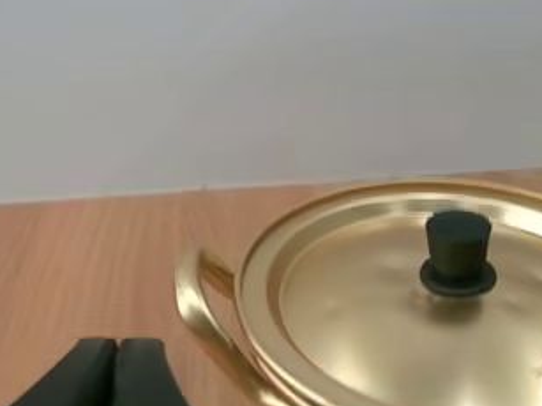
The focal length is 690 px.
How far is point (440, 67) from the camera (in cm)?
46.2
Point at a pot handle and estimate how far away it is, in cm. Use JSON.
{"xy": [200, 267], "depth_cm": 27.6}
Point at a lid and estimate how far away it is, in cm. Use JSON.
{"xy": [482, 322], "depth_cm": 24.1}
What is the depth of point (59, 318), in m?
0.384
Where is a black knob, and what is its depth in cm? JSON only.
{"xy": [458, 269], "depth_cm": 25.1}
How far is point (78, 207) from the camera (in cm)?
49.8
